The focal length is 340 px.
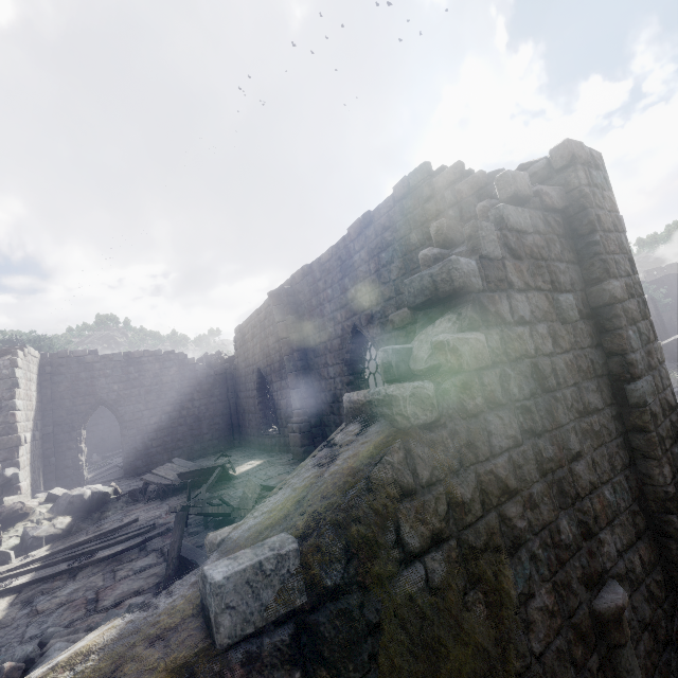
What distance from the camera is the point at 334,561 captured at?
2166 millimetres

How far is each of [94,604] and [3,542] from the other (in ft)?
19.9

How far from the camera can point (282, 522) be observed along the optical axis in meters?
2.28

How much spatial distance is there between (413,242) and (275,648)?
7.61m

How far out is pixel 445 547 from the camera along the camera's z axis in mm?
2646

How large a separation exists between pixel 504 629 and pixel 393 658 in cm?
115

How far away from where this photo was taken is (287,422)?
48.9ft

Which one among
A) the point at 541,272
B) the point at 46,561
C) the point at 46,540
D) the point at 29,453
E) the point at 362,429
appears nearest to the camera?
the point at 362,429

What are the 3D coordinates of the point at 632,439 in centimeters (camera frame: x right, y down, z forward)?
(411, 140, 474)

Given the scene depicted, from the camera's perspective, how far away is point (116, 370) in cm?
1828

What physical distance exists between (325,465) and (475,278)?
2411mm

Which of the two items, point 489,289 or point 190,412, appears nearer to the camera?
point 489,289

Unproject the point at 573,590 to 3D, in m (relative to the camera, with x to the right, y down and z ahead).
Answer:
(2.36, 2.53, 3.41)

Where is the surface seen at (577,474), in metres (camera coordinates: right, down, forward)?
(2.77, 1.56, 3.93)

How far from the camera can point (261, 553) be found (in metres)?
1.97

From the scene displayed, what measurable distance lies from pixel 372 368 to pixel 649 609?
42631mm

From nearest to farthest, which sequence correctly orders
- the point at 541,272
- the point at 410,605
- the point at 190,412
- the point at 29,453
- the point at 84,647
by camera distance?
the point at 84,647
the point at 410,605
the point at 541,272
the point at 29,453
the point at 190,412

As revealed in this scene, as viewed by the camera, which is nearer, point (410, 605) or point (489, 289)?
point (410, 605)

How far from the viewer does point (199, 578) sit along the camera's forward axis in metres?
1.87

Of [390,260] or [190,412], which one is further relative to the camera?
[190,412]

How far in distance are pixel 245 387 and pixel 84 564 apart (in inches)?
498

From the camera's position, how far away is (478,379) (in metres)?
3.36

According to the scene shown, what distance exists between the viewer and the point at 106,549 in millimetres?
7125
